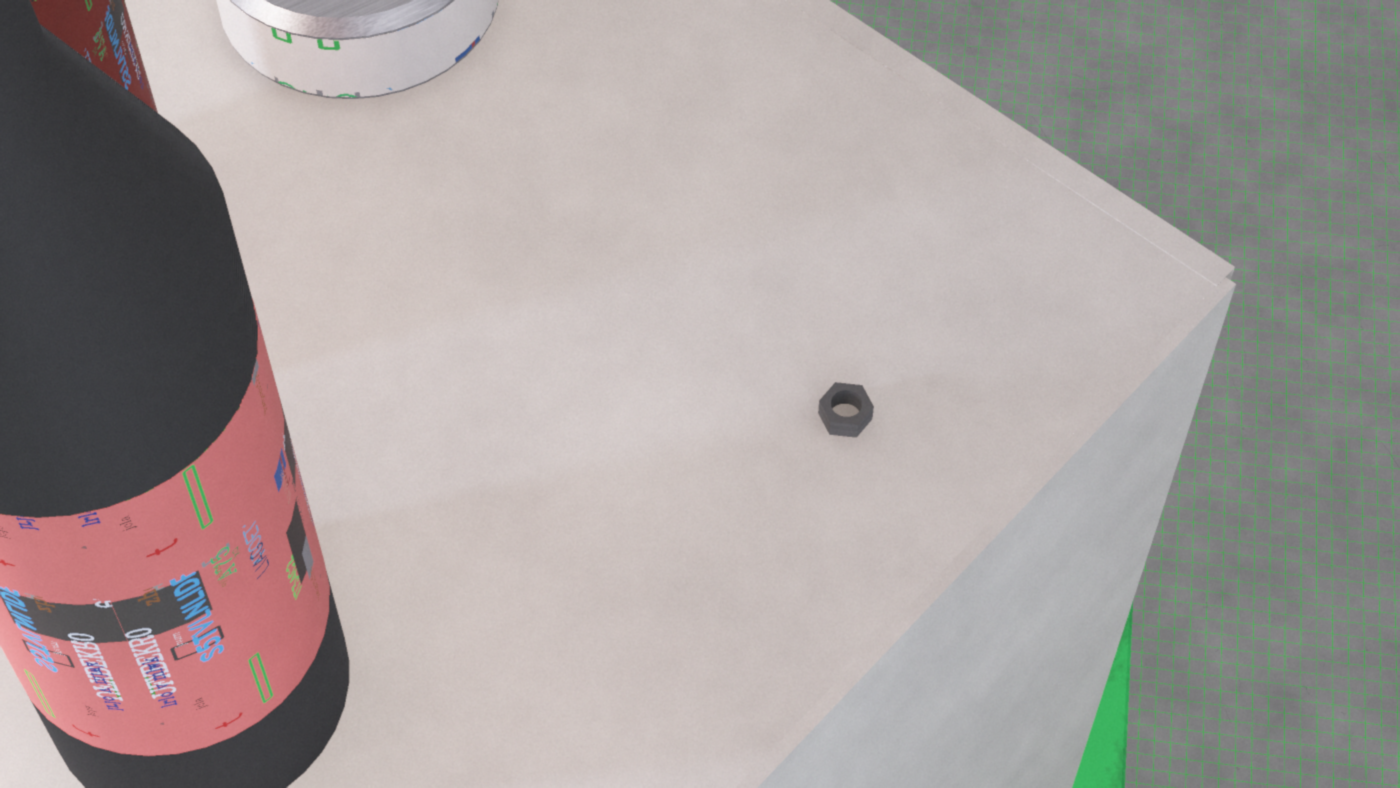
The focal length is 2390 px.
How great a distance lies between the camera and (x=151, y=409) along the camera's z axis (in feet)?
1.456

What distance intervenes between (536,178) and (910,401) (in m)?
0.130

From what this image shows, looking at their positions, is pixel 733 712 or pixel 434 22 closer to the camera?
pixel 733 712

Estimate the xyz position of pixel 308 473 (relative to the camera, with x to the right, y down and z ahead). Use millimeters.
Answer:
(-104, 21, 639)

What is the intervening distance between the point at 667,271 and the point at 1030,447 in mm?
114

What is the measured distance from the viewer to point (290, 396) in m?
0.652

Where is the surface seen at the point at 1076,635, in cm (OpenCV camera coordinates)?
(12.4, 8.0, 79.1)

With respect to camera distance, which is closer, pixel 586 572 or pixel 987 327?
pixel 586 572

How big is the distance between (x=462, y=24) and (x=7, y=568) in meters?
0.272

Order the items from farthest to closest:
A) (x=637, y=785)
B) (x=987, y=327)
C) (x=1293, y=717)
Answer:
(x=1293, y=717), (x=987, y=327), (x=637, y=785)

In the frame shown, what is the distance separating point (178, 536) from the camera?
480 mm

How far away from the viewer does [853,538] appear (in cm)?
62.8

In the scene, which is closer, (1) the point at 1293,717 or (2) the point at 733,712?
(2) the point at 733,712

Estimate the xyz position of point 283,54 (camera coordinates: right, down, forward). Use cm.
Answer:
(-12.0, -9.8, 69.2)

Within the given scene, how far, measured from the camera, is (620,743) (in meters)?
0.597

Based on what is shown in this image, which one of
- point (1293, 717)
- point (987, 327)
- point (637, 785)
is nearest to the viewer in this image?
point (637, 785)

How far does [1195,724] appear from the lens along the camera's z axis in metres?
2.023

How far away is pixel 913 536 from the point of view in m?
0.629

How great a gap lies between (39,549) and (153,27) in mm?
293

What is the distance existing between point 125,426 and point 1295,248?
1.975 metres

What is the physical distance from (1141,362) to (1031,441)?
1.62 inches

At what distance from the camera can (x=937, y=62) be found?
241.8 cm

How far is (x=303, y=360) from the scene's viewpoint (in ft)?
2.160
